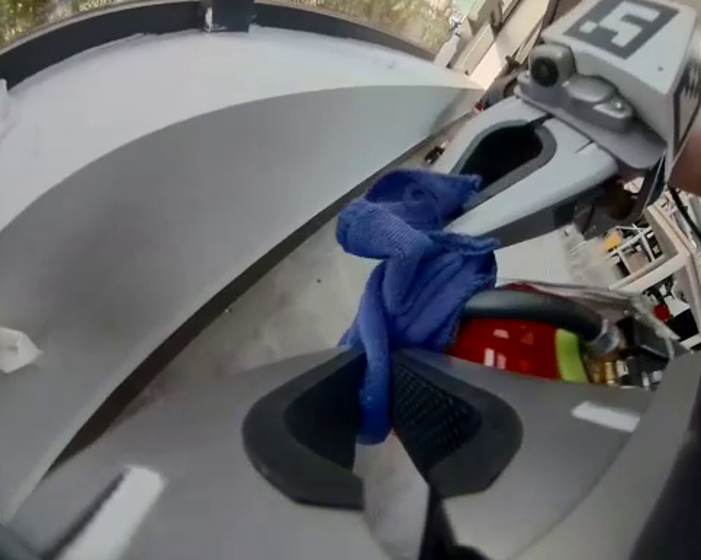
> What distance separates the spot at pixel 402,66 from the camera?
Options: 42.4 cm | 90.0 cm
42.4 cm
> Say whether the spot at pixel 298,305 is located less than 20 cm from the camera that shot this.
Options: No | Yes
No
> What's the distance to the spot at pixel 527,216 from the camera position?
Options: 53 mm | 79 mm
79 mm
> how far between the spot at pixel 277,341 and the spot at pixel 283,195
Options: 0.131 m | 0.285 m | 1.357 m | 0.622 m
0.285 m
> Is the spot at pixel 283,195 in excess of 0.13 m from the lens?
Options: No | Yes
Yes
